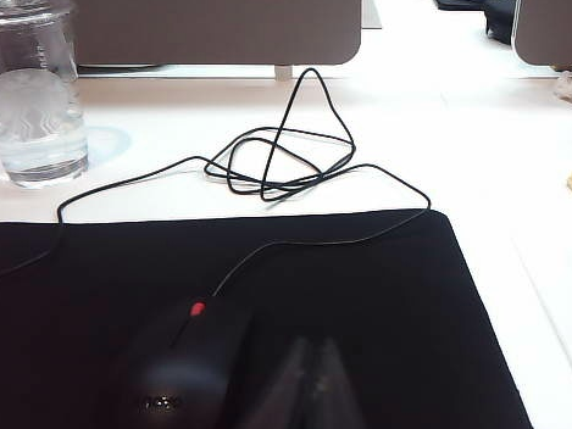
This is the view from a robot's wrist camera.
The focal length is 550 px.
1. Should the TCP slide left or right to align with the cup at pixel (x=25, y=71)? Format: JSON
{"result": "left"}
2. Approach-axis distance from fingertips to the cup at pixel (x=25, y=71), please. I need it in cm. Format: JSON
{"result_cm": 32.5}
